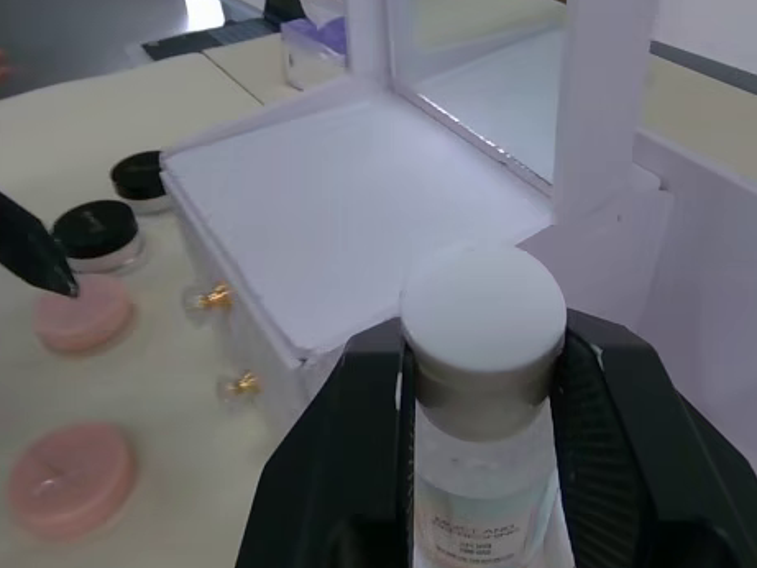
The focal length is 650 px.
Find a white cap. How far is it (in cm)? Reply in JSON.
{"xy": [481, 314], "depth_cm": 9.0}
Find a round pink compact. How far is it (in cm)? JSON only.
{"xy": [73, 478], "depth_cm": 29.9}
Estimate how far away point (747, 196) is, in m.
0.252
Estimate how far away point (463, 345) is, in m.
0.086
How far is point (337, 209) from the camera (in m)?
0.270
